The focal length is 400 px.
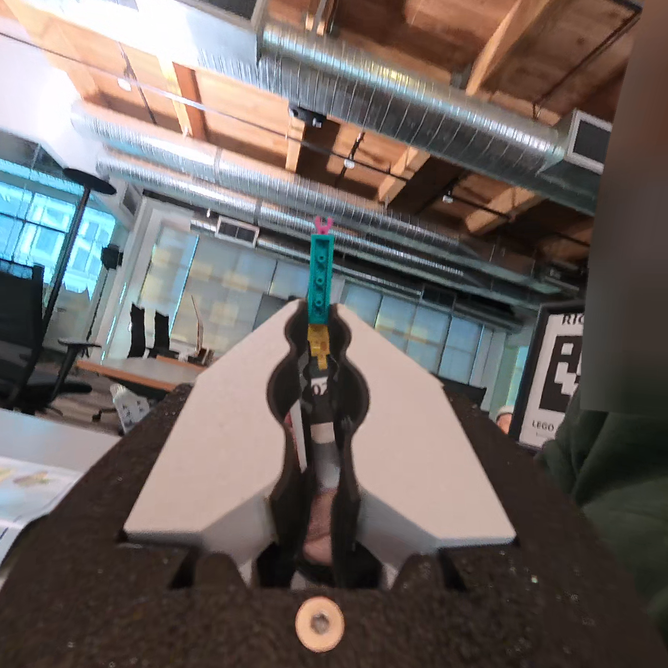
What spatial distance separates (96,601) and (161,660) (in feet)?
0.050

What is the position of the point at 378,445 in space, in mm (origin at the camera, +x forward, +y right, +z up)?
(79, 8, -23)

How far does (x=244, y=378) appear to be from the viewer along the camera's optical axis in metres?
0.095

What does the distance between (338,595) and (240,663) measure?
0.046ft

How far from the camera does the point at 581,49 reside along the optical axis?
2832mm

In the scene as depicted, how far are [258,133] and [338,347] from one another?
5.260 metres

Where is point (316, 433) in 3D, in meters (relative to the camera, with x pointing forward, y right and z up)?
(0.246, -0.013, -0.064)

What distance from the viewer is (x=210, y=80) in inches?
158.95

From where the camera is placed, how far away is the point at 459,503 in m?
0.068

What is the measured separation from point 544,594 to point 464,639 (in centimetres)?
1.7

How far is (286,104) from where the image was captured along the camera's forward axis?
4.063m

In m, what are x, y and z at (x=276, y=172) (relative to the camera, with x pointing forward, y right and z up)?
(4.747, -0.712, 1.873)

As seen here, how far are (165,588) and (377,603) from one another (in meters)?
0.030

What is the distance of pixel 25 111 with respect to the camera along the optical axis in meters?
3.947

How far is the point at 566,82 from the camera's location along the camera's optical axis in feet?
10.179

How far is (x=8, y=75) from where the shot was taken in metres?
3.912

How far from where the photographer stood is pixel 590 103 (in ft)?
10.566
